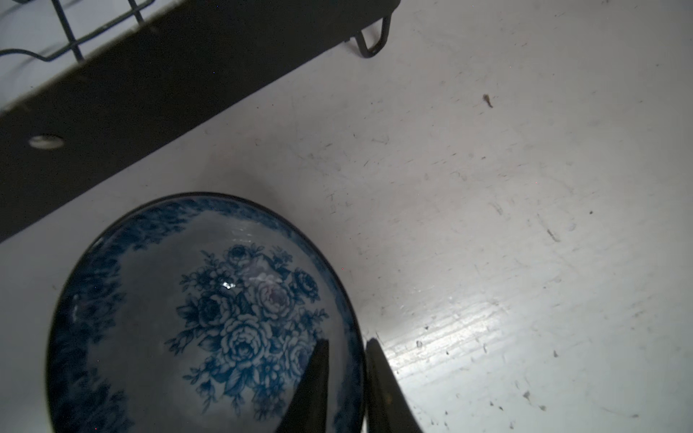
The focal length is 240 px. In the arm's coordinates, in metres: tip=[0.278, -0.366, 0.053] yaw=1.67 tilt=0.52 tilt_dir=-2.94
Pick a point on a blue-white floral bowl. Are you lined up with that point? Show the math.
Blue-white floral bowl: pixel (203, 296)
Spot straight below the gripper: (347, 311)
Error right in the picture ≈ -0.072 m
Error up in the picture ≈ 0.012 m
Picture right, in the arm's axes = (cos(yaw), sin(yaw)) = (cos(1.67), sin(1.67)) = (-0.099, 0.995)
Picture up, in the arm's axes = (-sin(yaw), cos(yaw)) = (-0.995, -0.099)
Move = error right · picture right + error up · picture up = -0.072 · (-0.099, 0.995) + 0.012 · (-0.995, -0.099) = (-0.005, -0.073) m
Goal = tip + move = (0.278, -0.366) + (-0.005, -0.073) = (0.273, -0.439) m
Distance to move = √((-0.005)² + (-0.073)²) = 0.073 m
Lined up (within 0.02 m)? 0.073 ≥ 0.02, so no
